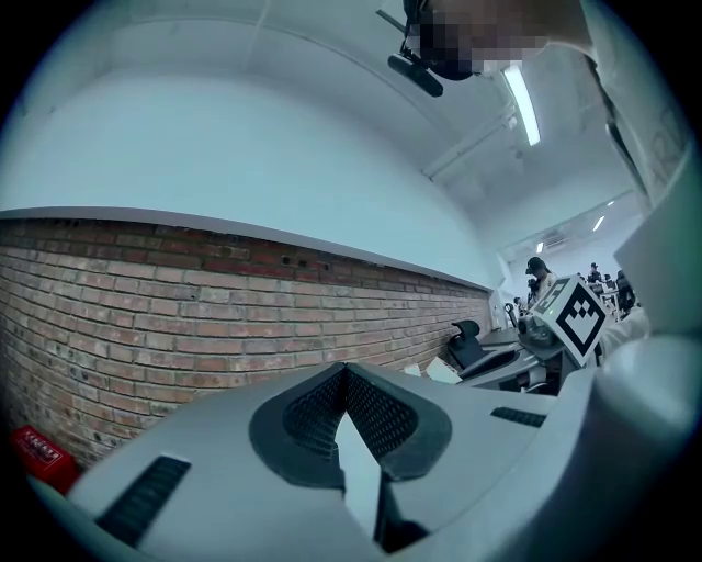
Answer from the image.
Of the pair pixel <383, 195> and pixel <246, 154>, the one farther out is pixel <383, 195>.
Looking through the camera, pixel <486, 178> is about 2.50 meters away.
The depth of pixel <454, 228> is 1.91 meters.
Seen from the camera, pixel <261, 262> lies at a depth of 0.64 meters.
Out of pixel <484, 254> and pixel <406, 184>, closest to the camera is pixel <406, 184>.
